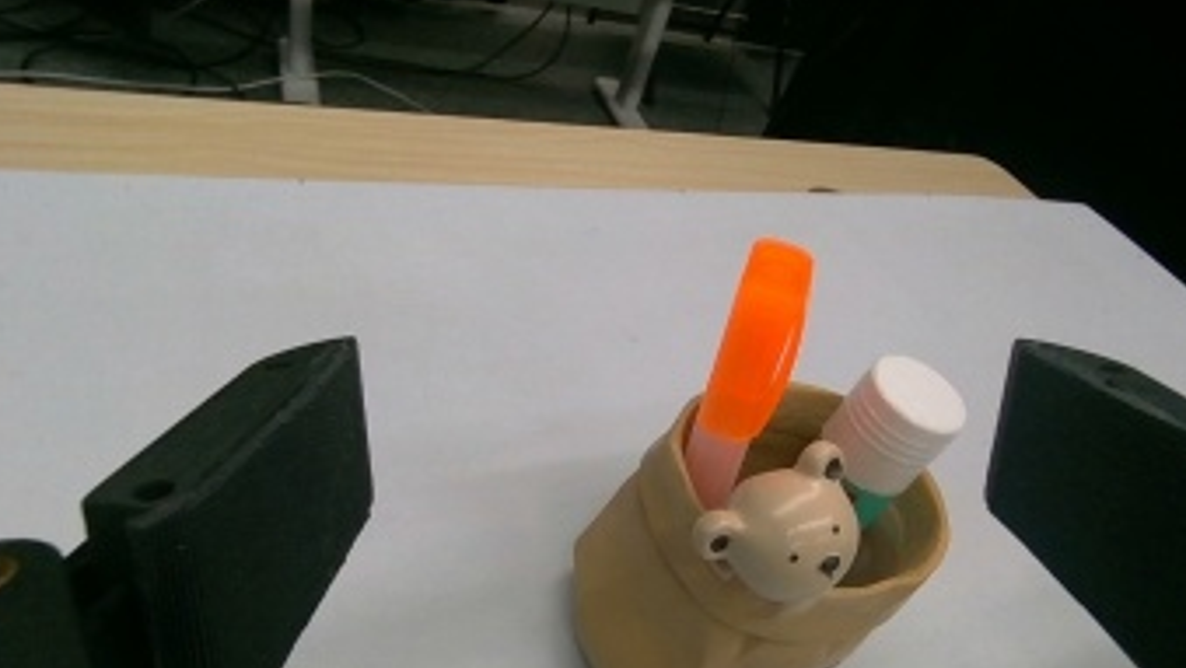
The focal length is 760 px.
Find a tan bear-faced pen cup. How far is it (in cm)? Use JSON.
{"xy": [711, 648], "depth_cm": 18.2}
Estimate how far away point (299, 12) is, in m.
1.430
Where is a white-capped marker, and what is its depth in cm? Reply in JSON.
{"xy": [893, 414], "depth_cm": 17.6}
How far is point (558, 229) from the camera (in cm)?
36.9
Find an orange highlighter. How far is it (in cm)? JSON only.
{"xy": [753, 347], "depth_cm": 15.5}
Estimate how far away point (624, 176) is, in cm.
46.0
